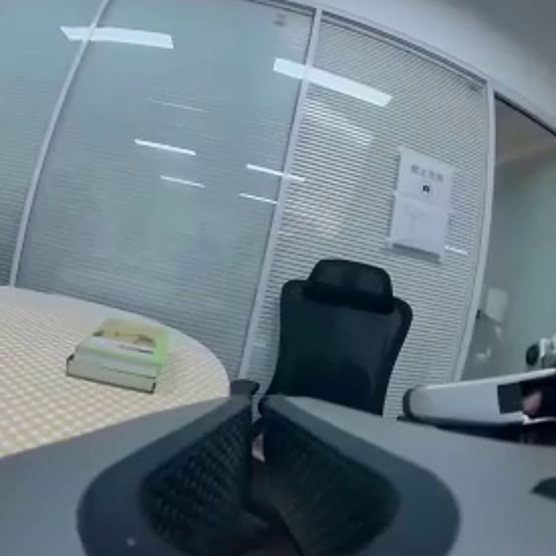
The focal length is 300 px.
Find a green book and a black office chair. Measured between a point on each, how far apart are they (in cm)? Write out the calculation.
Green book: pixel (121, 353), depth ≈ 51.8 cm
Black office chair: pixel (339, 341), depth ≈ 109.3 cm
Difference in the image plane ≈ 60.4 cm
Depth difference = 109.3 − 51.8 = 57.5 cm
Straight-line distance = √(difference in the image plane² + depth difference²) = √(60.4² + 57.5²) = 83.4 cm
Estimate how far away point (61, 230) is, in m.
1.213
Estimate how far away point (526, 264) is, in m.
1.395
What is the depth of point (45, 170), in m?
1.213
